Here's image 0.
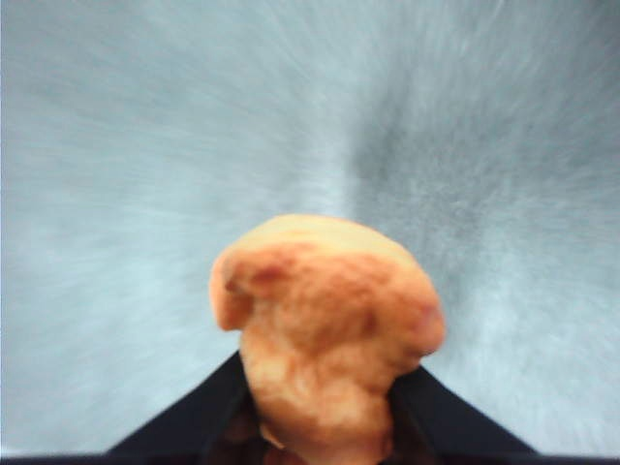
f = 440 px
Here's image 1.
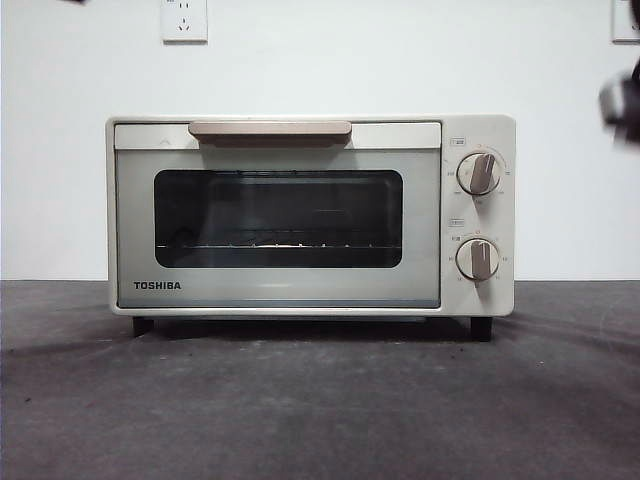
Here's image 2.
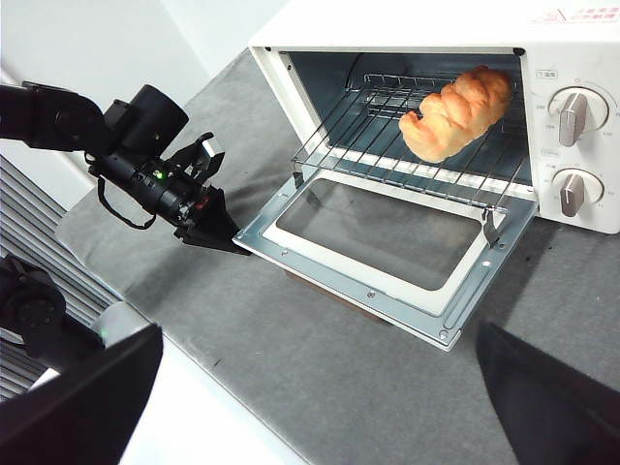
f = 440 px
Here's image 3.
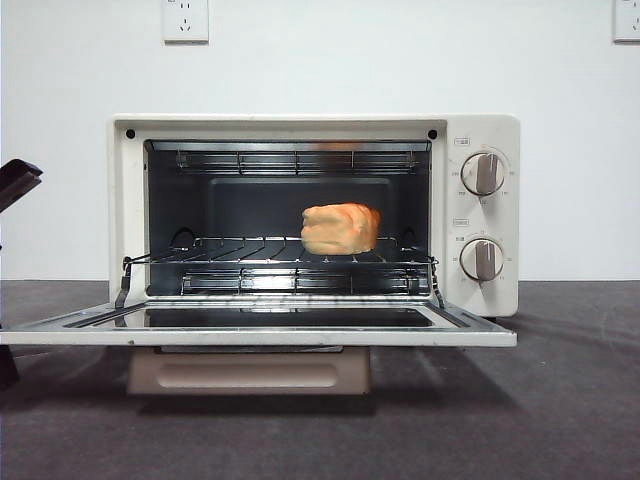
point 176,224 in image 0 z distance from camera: 185 millimeters
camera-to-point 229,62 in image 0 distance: 167 millimeters
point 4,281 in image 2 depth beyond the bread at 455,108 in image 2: 65 millimeters
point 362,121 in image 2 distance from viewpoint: 590 millimeters
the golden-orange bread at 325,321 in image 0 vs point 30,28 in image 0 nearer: the golden-orange bread at 325,321 in image 0
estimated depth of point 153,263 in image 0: 191 millimeters
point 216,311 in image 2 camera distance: 525 millimeters
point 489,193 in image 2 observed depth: 424 millimeters
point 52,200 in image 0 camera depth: 193 millimeters
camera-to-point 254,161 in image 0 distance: 174 millimeters
